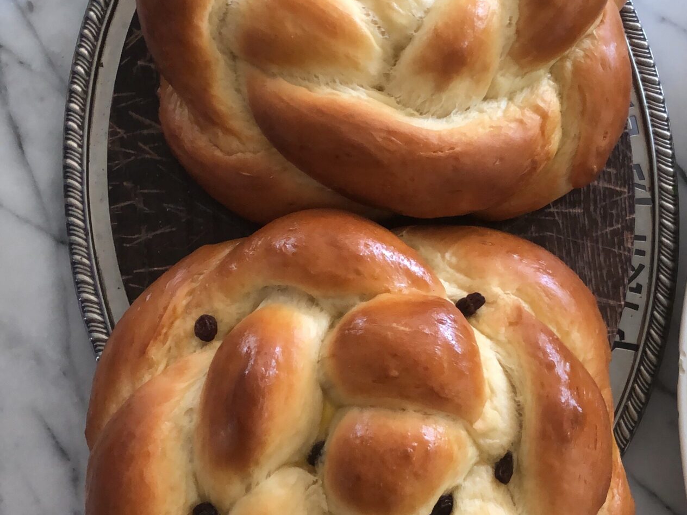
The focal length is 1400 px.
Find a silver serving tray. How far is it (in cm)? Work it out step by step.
Location: (100, 231)
Endpoints: (67, 127), (673, 252)
Apparent size = √((673 - 67)² + (252 - 127)²) = 619 px
Actual size ≈ 28.3 cm
Distance from the camera = focal length × actual size / apparent size = 1400 × 28.3 / 619 = 64.0 cm
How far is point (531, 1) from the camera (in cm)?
55.9
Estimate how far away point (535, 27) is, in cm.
56.0
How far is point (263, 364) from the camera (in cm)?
52.4
